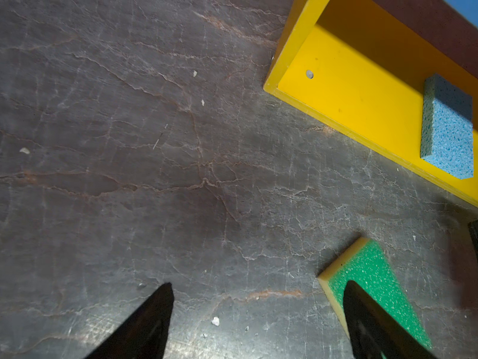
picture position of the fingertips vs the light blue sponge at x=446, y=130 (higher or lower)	lower
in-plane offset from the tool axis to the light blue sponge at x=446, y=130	right: 0.243 metres / up: 0.021 metres
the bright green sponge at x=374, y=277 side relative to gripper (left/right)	right
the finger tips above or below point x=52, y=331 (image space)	above
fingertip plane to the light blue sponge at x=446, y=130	0.195 metres
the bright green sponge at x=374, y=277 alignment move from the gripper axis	right: 0.113 metres / down: 0.081 metres
